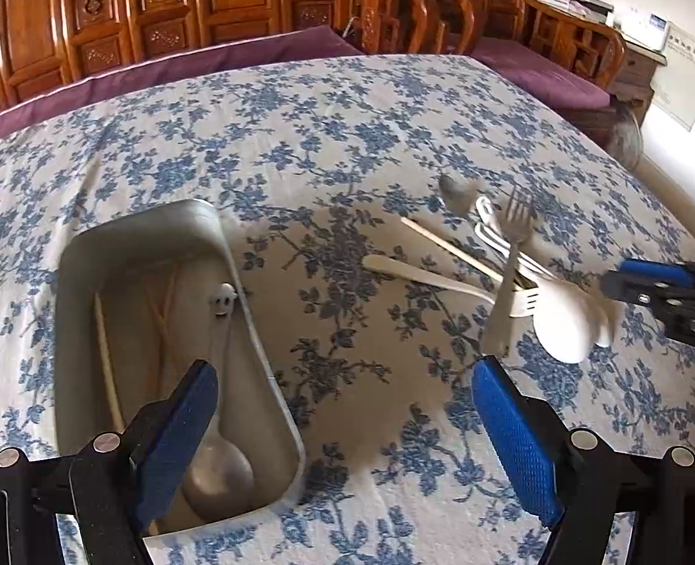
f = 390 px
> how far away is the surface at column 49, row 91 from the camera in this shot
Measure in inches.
31.9 in
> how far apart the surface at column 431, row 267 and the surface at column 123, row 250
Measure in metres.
0.237 m
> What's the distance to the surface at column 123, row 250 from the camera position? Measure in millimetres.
251 mm
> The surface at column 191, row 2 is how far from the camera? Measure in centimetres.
86.3 cm
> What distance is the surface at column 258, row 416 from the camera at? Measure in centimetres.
21.5 cm
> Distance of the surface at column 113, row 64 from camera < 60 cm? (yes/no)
No
